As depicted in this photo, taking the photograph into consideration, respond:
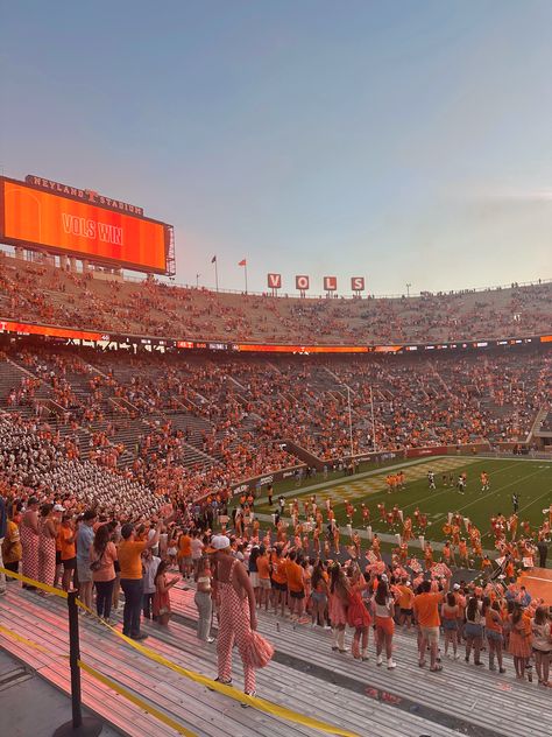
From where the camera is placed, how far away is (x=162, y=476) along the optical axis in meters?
28.0

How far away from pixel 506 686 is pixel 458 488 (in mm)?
24916

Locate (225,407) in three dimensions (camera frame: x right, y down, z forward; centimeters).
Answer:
(-405, 312, 4416)

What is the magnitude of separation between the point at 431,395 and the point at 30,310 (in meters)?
38.8

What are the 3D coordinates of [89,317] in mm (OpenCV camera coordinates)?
(-14929, -4046, 44125)

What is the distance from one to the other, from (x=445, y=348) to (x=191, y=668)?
2503 inches

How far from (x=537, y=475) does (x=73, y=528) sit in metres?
32.5

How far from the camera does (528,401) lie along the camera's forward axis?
53.4m

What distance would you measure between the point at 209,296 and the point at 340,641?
59.9 meters

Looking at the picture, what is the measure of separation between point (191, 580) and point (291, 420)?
3470cm

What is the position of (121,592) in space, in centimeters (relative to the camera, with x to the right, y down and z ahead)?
(-268, 390, 960)

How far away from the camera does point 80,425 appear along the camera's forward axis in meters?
32.0

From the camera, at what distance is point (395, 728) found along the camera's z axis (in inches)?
204

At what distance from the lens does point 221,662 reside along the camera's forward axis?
566cm

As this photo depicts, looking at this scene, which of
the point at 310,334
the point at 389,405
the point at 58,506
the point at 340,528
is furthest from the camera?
the point at 310,334

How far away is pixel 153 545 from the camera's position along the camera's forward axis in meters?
7.91

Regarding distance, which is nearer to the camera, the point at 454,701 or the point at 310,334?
the point at 454,701

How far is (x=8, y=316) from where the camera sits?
36781mm

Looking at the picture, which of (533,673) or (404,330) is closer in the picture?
(533,673)

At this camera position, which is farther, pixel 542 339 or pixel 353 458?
pixel 542 339

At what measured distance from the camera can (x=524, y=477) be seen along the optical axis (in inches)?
1341

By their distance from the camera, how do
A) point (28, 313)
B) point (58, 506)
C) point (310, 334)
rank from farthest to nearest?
point (310, 334) → point (28, 313) → point (58, 506)

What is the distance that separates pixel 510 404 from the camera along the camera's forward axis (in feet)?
176
